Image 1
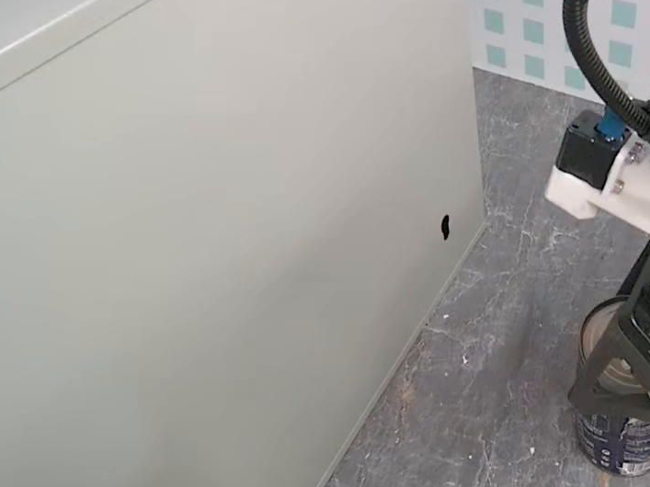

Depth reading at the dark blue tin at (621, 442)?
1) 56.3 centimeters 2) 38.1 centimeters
2) 38.1 centimeters
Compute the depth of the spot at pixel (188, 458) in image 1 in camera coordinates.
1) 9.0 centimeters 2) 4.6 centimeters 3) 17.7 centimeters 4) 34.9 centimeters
4) 34.9 centimeters
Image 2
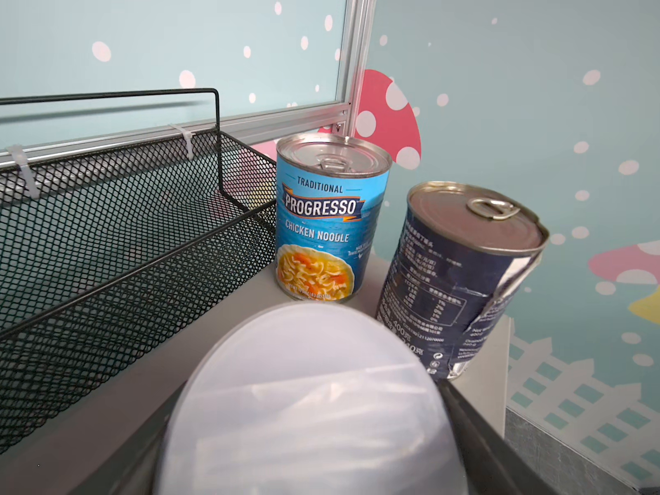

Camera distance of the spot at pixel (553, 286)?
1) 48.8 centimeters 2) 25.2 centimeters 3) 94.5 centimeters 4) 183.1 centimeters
1) 48.8 centimeters
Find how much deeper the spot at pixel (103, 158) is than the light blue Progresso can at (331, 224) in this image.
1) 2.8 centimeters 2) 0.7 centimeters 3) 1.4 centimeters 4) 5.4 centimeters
4) 5.4 centimeters
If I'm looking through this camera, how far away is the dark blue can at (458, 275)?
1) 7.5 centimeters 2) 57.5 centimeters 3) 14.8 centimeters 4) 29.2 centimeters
3) 14.8 centimeters
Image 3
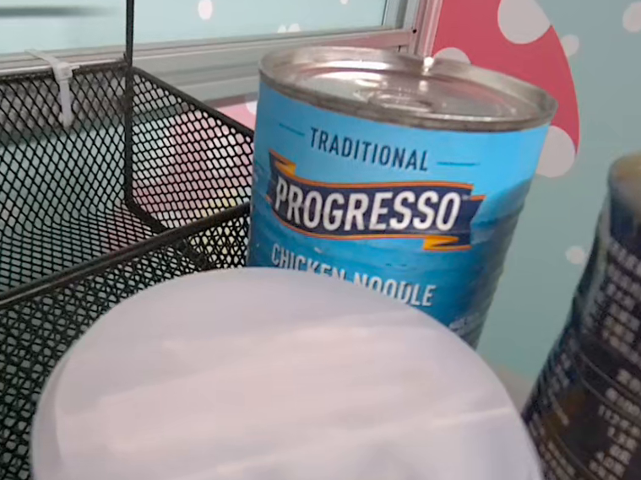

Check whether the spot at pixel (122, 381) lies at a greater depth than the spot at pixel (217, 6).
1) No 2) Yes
1) No
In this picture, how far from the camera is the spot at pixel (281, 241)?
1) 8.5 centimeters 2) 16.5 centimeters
2) 16.5 centimeters
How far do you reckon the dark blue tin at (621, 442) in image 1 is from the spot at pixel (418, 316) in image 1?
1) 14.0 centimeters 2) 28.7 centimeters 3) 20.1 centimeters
3) 20.1 centimeters
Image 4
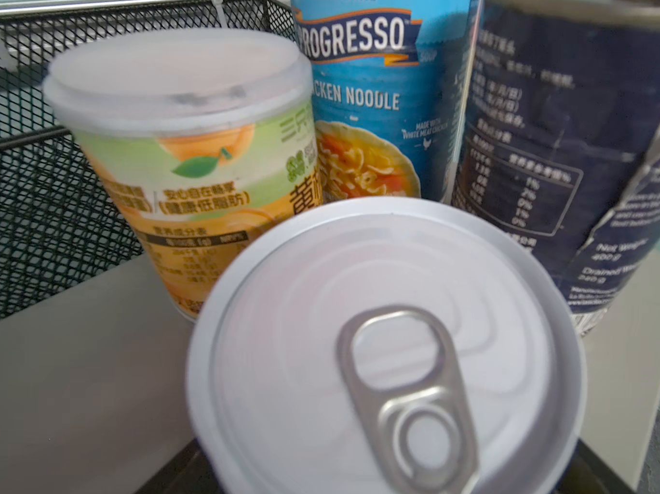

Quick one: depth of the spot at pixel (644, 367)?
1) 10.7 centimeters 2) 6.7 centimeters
1) 10.7 centimeters
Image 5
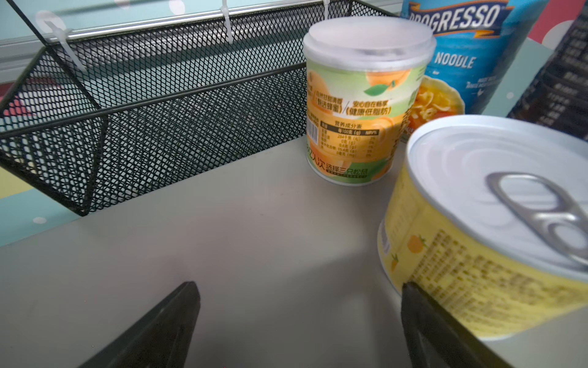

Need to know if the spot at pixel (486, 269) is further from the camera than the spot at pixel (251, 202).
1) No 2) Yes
1) No
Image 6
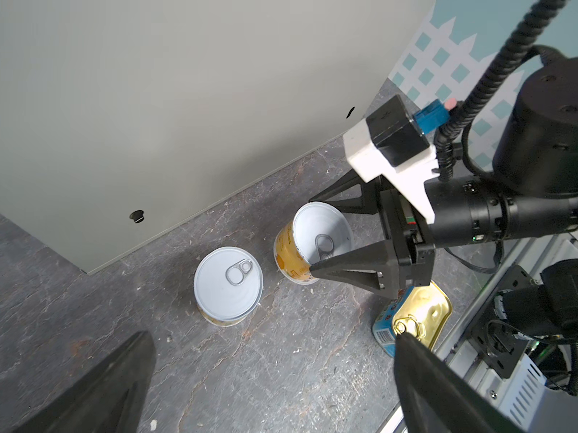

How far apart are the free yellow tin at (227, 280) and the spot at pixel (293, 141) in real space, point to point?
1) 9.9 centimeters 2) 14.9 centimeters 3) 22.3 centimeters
3) 22.3 centimeters
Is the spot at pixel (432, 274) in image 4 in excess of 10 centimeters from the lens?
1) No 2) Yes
1) No
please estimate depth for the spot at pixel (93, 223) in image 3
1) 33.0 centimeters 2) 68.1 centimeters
1) 33.0 centimeters
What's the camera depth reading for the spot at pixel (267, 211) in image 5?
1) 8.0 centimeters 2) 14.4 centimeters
2) 14.4 centimeters
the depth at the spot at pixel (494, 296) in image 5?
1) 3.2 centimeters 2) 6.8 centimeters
2) 6.8 centimeters
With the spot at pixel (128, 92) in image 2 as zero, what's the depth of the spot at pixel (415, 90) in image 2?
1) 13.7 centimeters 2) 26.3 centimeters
2) 26.3 centimeters
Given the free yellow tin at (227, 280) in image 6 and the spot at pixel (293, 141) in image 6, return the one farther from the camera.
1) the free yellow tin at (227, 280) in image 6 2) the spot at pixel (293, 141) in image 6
2) the spot at pixel (293, 141) in image 6
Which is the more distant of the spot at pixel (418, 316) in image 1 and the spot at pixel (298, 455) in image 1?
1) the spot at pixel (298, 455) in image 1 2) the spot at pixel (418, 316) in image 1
2) the spot at pixel (418, 316) in image 1
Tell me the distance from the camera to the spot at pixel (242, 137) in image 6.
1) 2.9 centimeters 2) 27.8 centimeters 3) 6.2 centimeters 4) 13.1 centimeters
2) 27.8 centimeters
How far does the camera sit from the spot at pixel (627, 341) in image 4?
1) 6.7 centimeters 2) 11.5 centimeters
2) 11.5 centimeters
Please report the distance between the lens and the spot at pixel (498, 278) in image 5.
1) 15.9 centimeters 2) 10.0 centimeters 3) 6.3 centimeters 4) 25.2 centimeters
3) 6.3 centimeters
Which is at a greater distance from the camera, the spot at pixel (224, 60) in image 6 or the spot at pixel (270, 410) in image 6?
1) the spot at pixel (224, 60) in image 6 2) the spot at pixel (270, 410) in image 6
2) the spot at pixel (270, 410) in image 6
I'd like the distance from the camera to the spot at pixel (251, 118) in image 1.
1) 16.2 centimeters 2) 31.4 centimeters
2) 31.4 centimeters
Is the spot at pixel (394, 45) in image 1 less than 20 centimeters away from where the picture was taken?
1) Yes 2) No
2) No
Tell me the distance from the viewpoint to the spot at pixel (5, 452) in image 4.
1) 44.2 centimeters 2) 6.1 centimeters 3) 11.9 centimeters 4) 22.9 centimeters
3) 11.9 centimeters
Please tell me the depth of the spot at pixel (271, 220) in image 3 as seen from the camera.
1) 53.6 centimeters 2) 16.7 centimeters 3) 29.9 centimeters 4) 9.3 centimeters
2) 16.7 centimeters
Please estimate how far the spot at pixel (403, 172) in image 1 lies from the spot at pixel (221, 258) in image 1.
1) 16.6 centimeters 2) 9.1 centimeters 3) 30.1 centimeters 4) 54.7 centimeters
1) 16.6 centimeters
